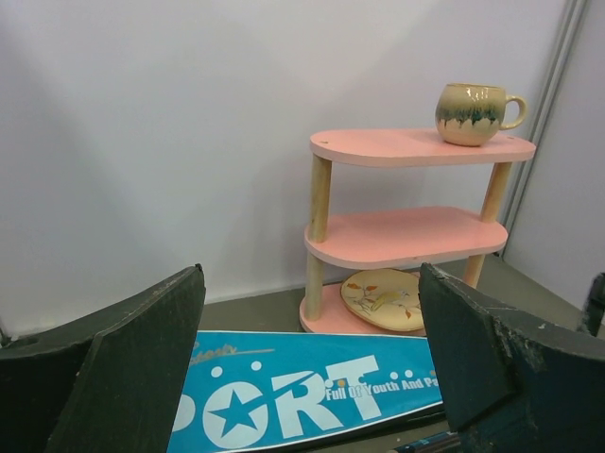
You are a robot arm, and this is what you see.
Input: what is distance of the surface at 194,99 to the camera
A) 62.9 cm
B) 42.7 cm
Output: A) 62.9 cm
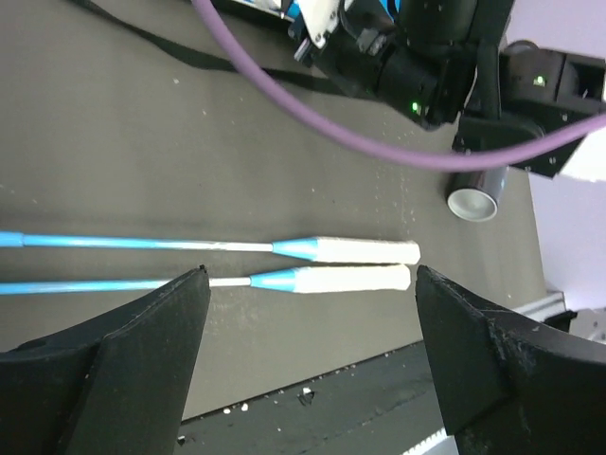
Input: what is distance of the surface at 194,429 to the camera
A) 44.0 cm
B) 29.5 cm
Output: B) 29.5 cm
